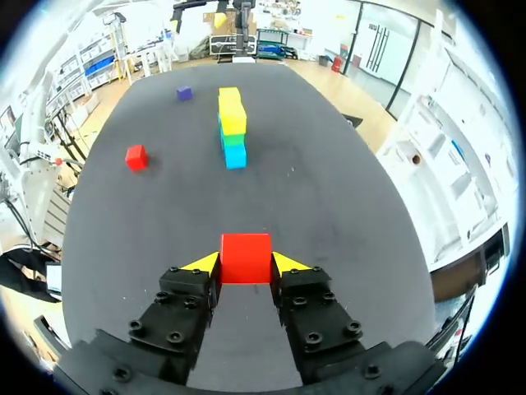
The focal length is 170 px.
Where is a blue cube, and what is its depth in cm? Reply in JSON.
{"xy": [234, 152], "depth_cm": 25.2}
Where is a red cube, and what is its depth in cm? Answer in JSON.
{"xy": [136, 155], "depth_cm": 23.6}
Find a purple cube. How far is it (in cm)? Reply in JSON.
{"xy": [183, 92], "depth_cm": 37.1}
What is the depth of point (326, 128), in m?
0.360
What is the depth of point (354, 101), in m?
2.262
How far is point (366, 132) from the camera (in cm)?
176.6
